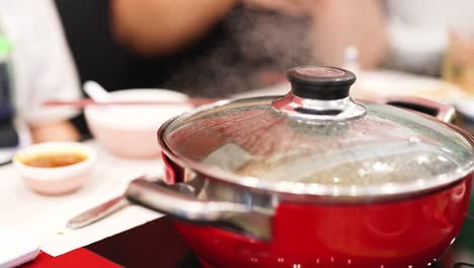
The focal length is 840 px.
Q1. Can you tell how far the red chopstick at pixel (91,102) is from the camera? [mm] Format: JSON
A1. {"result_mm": 945}

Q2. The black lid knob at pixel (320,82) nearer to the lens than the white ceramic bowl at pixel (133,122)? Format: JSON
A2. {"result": true}

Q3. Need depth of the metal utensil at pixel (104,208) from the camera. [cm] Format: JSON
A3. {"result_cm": 79.7}

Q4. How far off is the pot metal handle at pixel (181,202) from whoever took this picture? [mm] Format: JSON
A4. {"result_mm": 628}

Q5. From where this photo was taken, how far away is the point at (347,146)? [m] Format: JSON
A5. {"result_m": 0.675}

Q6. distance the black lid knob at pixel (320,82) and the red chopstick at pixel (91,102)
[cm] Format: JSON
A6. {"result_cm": 34.4}

